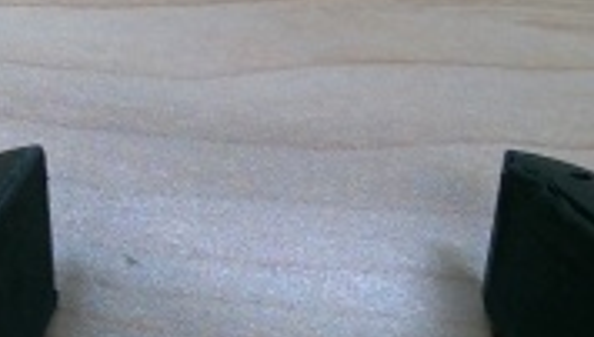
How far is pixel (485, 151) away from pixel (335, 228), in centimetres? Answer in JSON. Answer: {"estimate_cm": 2.9}
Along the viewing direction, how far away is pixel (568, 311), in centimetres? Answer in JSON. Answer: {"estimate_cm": 7.9}
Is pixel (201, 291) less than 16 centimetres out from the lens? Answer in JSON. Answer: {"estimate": true}
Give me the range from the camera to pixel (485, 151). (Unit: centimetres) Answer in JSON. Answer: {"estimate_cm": 12.3}
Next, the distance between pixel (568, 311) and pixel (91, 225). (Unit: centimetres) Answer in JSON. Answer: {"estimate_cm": 6.7}
